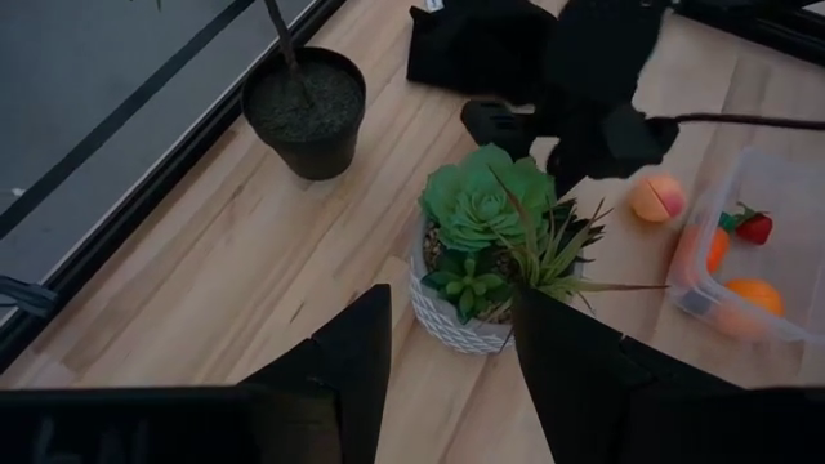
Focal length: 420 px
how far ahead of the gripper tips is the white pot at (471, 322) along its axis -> 6.1 inches
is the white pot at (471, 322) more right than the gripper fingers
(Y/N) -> Y
